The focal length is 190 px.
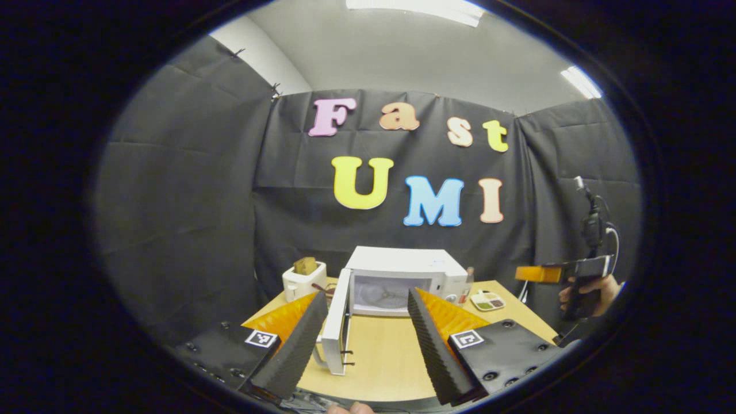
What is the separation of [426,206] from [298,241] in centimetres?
80.4

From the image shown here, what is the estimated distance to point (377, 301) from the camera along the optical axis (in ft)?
2.149

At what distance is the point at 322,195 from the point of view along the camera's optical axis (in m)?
1.035

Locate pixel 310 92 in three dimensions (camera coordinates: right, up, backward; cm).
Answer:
(-45.1, 101.5, -105.3)

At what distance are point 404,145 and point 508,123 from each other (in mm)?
977

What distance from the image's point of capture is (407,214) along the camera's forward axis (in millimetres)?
1056

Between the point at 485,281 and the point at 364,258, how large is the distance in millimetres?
826

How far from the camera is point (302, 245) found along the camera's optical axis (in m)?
1.023

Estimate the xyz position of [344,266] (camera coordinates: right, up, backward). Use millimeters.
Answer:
(-158, -369, -1033)

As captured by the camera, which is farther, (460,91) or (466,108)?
(460,91)

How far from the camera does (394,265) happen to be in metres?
0.629

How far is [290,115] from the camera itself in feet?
3.432

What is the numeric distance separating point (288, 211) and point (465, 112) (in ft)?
4.777

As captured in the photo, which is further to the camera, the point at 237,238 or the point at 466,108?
the point at 466,108

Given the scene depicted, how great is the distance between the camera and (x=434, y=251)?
812 mm

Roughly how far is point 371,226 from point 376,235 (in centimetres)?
6.6

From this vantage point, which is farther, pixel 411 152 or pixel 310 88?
pixel 310 88

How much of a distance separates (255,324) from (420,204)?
41.68 inches

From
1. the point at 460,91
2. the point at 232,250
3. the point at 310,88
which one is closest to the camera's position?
the point at 232,250

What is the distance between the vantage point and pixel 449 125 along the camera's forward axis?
1.048 meters

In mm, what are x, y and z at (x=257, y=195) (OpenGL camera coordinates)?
(-718, 113, -1010)

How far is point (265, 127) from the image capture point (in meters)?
1.006

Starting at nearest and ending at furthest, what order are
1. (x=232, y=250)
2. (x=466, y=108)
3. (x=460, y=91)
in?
(x=232, y=250) < (x=466, y=108) < (x=460, y=91)
